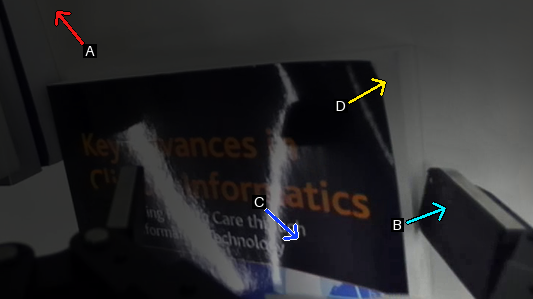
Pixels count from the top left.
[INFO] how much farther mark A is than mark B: 5.5 centimetres
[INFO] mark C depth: 17.9 centimetres
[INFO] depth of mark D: 15.4 centimetres
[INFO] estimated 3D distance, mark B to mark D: 4.0 centimetres
